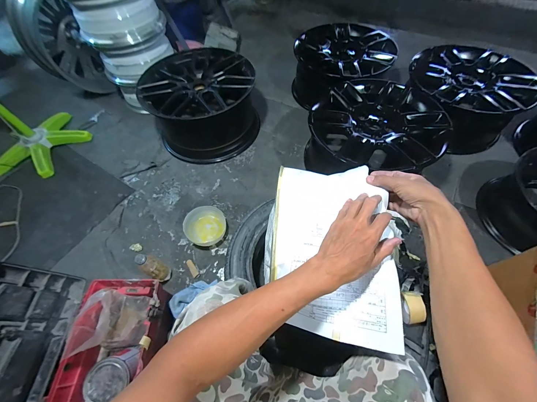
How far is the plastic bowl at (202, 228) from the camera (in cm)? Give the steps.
Edge pixels: (182, 226), (226, 226)
True size ≈ 17.2 cm
Apparent size = 226 − 182 = 44 px
Focal length ≈ 230 px
Depth = focal length × true size / apparent size = 230 × 17.2 / 44 = 89.9 cm
